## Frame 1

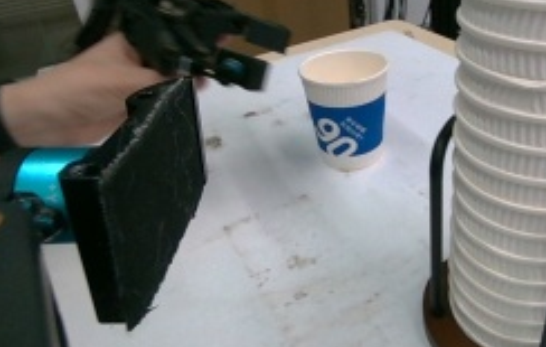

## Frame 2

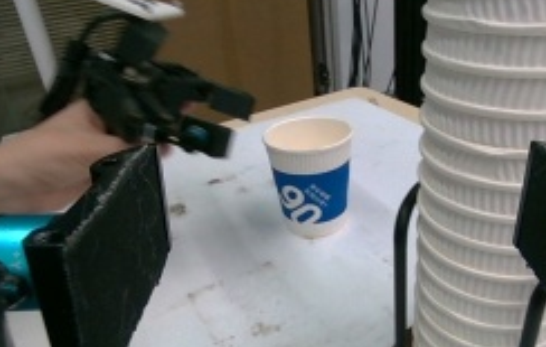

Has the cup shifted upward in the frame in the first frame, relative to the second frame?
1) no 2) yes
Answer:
2)
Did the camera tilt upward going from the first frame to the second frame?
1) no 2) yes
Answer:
2)
